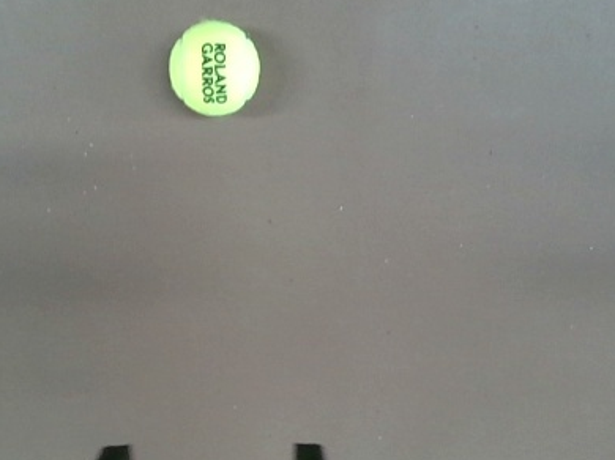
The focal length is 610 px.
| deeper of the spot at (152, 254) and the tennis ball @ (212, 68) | the spot at (152, 254) |
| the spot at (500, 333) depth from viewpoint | 22.6 in |
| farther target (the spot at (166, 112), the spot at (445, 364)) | the spot at (445, 364) |
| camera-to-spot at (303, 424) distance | 23.4 in |
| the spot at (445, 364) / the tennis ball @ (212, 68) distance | 13.5 in |
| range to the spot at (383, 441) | 23.8 in |
